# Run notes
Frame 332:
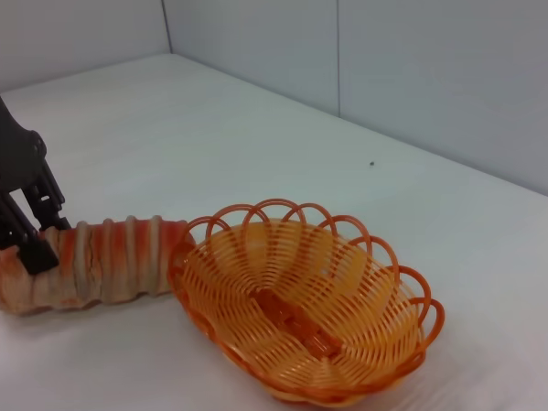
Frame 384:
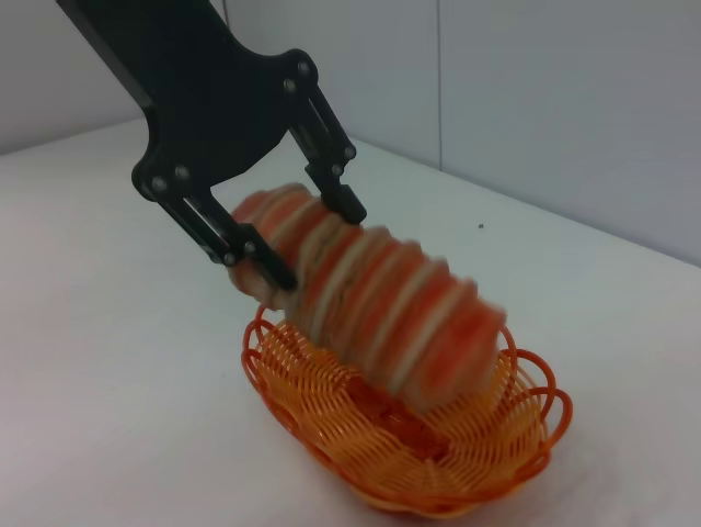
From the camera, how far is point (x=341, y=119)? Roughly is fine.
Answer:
It's roughly 789 millimeters from the lens.
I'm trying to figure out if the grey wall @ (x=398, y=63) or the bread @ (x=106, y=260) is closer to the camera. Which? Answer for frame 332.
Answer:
The nearer one is the bread.
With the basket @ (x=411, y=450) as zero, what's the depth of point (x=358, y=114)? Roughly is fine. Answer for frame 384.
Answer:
My estimate is 422 millimeters.
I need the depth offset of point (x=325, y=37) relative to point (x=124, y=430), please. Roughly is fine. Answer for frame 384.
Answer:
It's 378 millimeters deeper.
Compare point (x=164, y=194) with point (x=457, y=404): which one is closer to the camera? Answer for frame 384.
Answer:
I'd say point (x=164, y=194).
